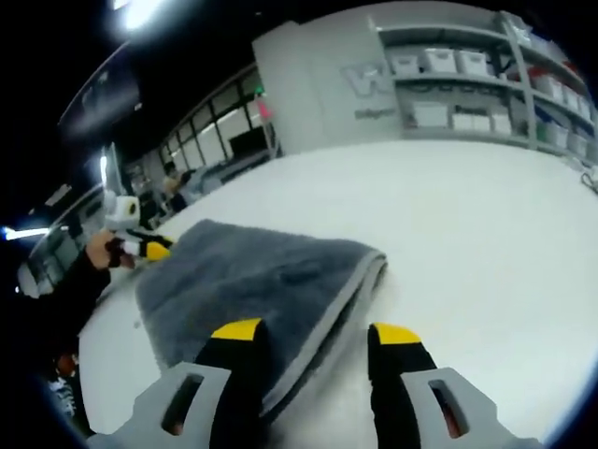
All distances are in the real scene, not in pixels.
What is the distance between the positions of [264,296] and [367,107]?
2613 mm

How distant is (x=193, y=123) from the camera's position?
3873 mm

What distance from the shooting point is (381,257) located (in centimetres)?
15.0

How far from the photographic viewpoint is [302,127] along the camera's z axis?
2.457 m

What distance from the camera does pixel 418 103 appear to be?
1468 mm

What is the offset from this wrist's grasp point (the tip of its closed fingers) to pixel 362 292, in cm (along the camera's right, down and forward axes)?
(2.3, -1.5, 0.1)

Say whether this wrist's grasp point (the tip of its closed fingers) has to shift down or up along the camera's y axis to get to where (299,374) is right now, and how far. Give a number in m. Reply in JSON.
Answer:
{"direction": "down", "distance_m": 0.019}

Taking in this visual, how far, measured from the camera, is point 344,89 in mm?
2018

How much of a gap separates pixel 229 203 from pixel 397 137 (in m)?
2.331

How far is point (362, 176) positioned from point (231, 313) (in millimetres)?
372

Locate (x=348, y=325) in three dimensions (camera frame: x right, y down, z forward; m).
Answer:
(0.023, 0.058, 0.116)

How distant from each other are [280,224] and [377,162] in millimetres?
344

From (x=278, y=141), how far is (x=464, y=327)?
296.0cm

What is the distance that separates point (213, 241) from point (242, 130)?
13.533ft

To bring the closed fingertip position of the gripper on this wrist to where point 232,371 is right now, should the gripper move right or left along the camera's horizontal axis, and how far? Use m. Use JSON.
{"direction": "left", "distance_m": 0.041}

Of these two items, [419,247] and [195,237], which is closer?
[419,247]

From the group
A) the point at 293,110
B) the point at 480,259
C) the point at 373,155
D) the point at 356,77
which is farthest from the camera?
the point at 293,110

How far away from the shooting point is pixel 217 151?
13.349ft

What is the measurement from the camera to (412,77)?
3.946 ft

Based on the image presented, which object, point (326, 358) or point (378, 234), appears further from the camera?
point (378, 234)

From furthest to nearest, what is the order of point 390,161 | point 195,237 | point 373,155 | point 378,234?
point 373,155
point 390,161
point 195,237
point 378,234

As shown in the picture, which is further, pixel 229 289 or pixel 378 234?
pixel 378 234

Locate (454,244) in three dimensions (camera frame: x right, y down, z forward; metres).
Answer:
(0.140, 0.011, 0.159)

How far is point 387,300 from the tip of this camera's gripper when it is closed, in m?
0.046

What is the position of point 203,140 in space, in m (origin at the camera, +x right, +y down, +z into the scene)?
(-2.766, -2.353, 4.070)

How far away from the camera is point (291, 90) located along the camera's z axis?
2176 millimetres

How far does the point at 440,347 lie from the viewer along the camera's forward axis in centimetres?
8.9
